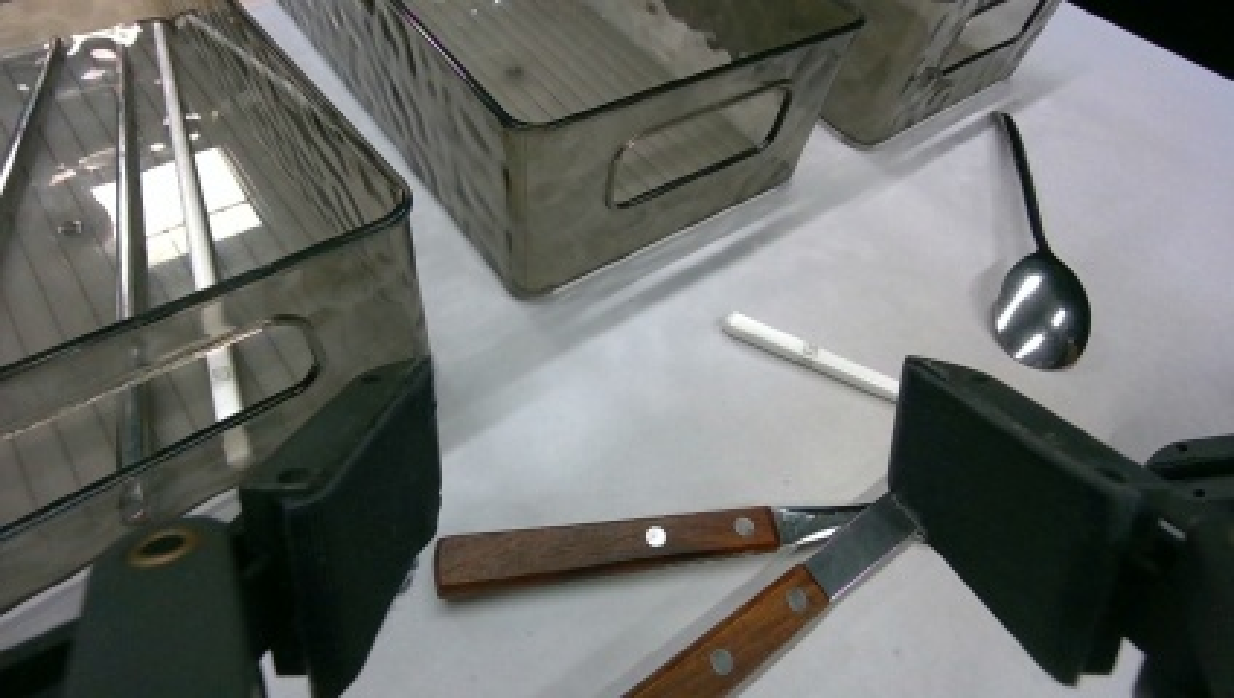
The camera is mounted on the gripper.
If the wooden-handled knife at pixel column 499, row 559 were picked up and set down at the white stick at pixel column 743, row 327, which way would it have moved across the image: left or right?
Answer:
right
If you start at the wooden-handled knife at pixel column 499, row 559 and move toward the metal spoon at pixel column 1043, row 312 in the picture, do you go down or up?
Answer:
up
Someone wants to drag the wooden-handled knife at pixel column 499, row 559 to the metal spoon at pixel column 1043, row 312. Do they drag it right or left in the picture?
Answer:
right
